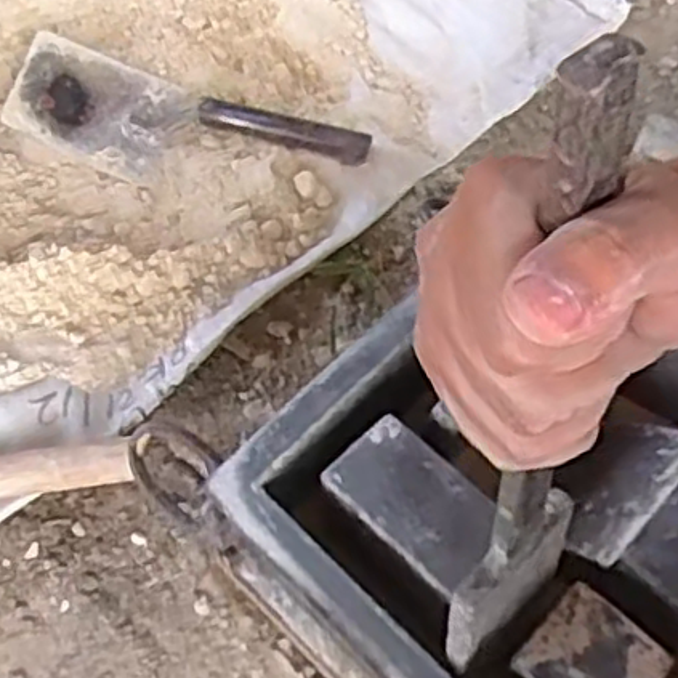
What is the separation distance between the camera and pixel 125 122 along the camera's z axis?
725mm

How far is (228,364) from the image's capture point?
640mm

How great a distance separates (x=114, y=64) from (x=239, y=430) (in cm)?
33.4

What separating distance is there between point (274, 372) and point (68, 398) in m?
0.138

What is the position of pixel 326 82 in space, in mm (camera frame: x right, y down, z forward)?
(-11, -219, 777)

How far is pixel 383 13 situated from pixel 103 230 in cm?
34.6

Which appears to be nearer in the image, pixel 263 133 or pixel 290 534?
pixel 290 534

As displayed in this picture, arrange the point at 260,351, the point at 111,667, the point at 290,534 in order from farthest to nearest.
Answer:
1. the point at 260,351
2. the point at 111,667
3. the point at 290,534

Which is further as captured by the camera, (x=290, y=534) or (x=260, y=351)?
(x=260, y=351)

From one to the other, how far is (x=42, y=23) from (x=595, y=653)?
0.669 metres

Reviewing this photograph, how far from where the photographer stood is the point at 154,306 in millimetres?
650

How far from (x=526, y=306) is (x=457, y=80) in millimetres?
613

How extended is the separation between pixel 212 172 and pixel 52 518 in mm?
288

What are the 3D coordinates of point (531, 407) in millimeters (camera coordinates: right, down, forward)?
(49, 16, 252)

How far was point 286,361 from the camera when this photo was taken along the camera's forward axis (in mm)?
643

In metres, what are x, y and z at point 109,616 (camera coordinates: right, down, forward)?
(-0.133, 0.157, 0.551)

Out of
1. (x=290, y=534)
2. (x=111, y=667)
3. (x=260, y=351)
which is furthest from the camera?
(x=260, y=351)

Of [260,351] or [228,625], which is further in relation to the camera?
[260,351]

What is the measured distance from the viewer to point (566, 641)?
1.413 feet

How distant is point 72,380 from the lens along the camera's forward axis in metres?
0.613

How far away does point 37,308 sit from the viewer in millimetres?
631

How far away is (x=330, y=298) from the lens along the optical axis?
2.191 feet

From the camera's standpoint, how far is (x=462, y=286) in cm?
25.3
